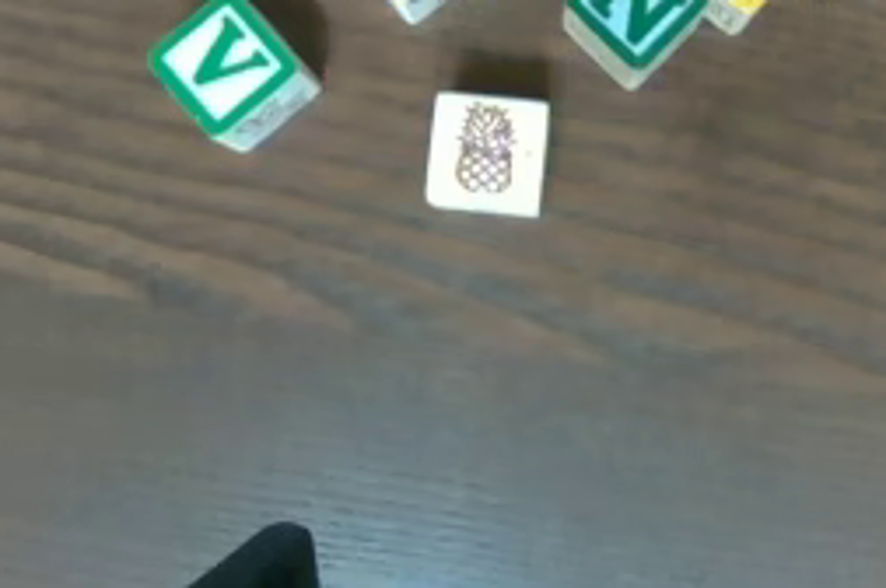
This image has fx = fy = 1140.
**2 cm wide hole, the pineapple cube pass or not**
No

**Tell me the distance from the viewpoint to the pineapple cube. Answer in a sentence.**
Its depth is about 30.3 cm.

